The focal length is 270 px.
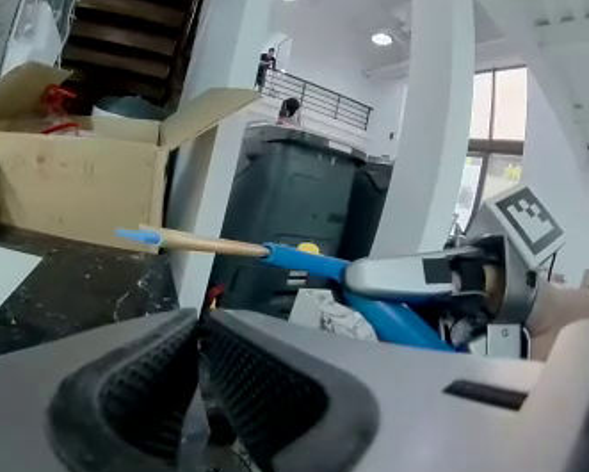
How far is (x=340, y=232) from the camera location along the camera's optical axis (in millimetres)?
1339

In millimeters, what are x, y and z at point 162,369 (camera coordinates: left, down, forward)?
(40, 46, 80)

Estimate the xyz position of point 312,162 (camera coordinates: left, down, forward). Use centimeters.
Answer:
(-8.2, -29.8, 112.4)

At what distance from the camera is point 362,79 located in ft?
23.336

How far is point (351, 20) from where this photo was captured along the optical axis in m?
5.512

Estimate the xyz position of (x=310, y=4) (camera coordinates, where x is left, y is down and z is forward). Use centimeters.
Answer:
(-78.2, -518.1, 501.3)

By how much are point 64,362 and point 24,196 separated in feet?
2.227

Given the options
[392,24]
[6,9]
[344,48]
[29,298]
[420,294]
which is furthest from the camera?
[344,48]

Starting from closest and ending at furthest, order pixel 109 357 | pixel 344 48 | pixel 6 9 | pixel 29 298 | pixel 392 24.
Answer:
pixel 109 357 < pixel 29 298 < pixel 6 9 < pixel 392 24 < pixel 344 48

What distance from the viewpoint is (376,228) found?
1521 mm

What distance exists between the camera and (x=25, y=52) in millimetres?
471

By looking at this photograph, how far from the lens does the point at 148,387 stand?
0.237 feet

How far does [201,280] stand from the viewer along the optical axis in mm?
956

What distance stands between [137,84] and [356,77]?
264.20 inches

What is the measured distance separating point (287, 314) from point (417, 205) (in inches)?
28.63

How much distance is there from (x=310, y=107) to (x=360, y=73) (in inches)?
76.29

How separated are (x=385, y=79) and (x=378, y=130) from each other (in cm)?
156.8

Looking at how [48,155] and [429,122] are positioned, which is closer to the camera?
[48,155]

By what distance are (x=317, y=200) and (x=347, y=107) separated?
7091 millimetres

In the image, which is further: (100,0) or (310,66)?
(310,66)

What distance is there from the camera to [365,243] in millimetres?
1528

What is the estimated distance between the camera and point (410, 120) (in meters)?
1.205

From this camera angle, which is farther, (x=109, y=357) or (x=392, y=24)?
(x=392, y=24)
